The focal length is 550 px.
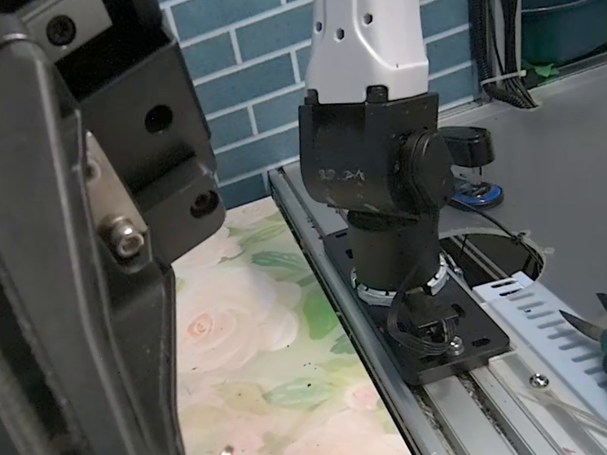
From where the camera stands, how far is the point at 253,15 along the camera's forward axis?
629 mm

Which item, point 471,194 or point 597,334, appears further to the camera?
point 471,194

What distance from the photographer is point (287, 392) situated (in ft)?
1.214

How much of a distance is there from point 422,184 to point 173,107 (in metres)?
0.246

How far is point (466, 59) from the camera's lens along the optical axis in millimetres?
718

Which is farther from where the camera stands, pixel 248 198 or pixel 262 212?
pixel 248 198

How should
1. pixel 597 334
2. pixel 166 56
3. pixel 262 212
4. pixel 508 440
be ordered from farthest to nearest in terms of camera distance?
pixel 262 212
pixel 597 334
pixel 508 440
pixel 166 56

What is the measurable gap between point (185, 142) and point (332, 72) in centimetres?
23.7

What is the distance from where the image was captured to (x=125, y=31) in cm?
10.1

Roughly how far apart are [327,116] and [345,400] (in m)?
0.168

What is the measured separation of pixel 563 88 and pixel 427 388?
0.488 meters

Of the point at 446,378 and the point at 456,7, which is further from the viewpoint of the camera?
the point at 456,7

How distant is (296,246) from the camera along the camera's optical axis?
534 mm

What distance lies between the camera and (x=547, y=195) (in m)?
0.520

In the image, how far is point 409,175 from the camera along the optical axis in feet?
1.096

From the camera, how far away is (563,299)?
1.318 ft

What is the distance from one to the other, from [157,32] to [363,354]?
0.330 m

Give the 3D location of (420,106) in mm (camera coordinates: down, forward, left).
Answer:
(-62, 337, -62)

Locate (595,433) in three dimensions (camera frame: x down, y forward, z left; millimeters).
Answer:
(103, 306, -149)

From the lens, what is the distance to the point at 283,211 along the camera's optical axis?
61.7cm

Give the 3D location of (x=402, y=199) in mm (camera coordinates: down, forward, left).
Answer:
(-13, 348, -56)

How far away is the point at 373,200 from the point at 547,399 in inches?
5.67

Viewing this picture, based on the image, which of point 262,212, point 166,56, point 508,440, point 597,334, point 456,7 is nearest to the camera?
point 166,56
